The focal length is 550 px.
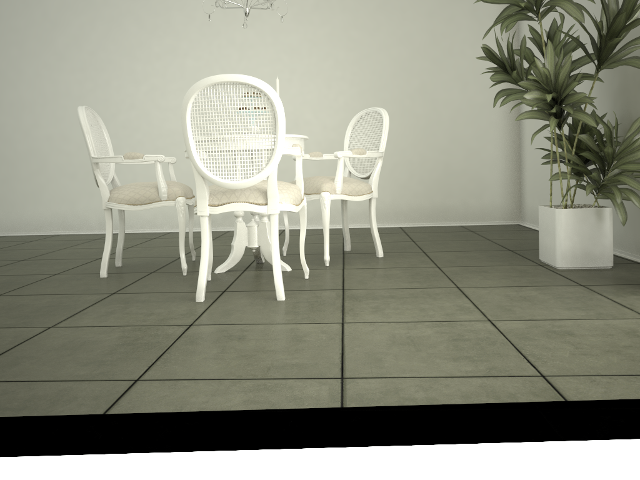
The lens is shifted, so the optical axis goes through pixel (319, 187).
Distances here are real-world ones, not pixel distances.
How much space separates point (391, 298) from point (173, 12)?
439 centimetres

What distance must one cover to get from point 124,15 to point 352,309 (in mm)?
4680

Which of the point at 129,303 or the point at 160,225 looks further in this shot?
the point at 160,225

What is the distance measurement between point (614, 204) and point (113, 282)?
289 cm

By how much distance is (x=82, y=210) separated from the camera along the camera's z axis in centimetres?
591

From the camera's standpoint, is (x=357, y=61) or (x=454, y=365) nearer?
(x=454, y=365)

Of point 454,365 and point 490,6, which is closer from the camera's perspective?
point 454,365

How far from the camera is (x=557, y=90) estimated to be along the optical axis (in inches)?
120

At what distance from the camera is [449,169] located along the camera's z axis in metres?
5.73

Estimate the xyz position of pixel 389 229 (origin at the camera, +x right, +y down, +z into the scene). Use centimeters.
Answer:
(69, 42, 552)

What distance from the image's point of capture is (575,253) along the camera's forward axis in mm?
3199

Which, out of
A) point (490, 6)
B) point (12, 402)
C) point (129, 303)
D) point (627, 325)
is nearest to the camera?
point (12, 402)

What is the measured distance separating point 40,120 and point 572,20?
5.24 m

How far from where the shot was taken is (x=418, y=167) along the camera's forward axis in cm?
574

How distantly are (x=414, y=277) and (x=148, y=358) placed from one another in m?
1.67

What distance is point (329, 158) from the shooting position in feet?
13.6

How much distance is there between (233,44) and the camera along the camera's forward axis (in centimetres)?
578

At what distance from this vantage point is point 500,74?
3319mm

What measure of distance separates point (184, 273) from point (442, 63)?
363 cm

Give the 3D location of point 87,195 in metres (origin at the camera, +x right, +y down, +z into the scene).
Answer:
(-2.49, 0.08, 5.91)

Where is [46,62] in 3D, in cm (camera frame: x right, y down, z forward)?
(-291, -133, 588)

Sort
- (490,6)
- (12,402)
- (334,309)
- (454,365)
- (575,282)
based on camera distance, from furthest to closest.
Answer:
(490,6), (575,282), (334,309), (454,365), (12,402)

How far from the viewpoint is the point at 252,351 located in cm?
189
